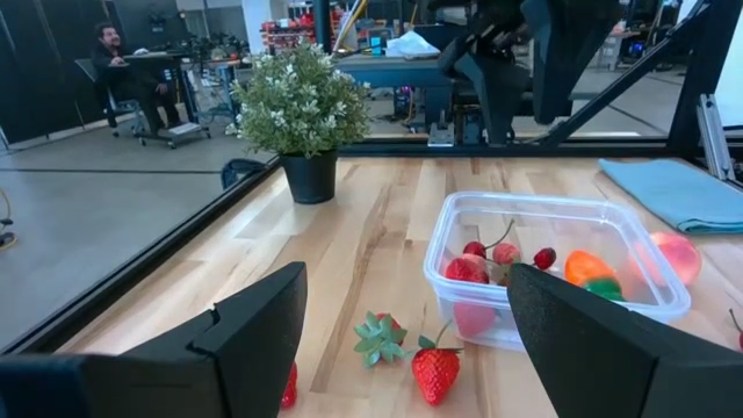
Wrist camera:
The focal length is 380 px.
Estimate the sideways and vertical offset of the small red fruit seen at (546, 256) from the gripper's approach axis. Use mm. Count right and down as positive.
[+155, +107]

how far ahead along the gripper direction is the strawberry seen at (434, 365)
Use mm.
108

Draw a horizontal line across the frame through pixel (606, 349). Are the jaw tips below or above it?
above

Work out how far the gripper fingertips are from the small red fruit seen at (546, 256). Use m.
0.297

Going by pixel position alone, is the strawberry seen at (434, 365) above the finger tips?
no

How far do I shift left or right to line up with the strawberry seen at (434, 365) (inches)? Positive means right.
+1.2

